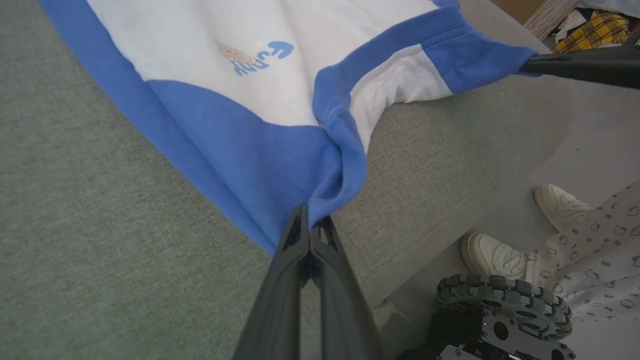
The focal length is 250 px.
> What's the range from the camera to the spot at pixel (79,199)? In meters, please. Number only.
0.132
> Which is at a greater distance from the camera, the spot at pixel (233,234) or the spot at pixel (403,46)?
spot at pixel (403,46)
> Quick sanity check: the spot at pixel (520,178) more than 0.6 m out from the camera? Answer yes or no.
no
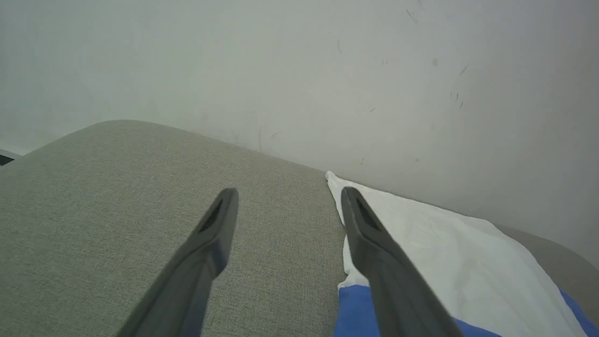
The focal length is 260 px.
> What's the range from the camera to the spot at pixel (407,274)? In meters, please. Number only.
0.067
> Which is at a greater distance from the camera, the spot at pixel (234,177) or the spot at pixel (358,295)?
spot at pixel (234,177)
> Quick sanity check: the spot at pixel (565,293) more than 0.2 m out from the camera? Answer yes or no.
yes
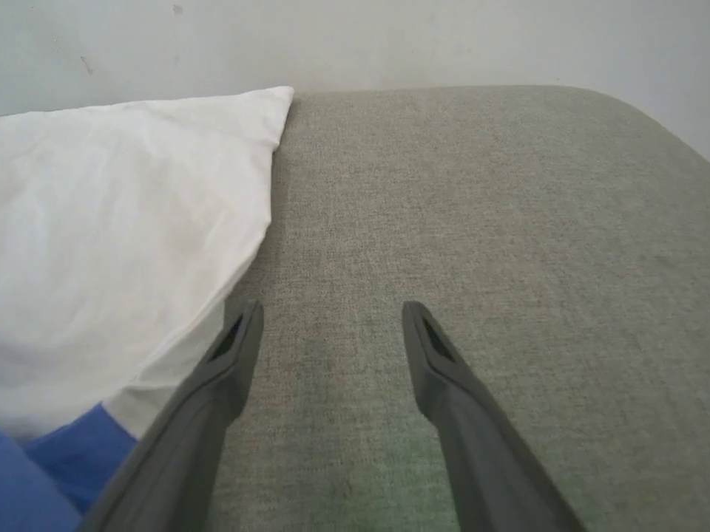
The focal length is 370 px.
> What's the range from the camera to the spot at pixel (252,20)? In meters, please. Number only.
0.402
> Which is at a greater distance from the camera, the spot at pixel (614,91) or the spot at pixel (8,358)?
spot at pixel (614,91)
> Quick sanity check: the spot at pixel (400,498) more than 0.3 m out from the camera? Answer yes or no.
no
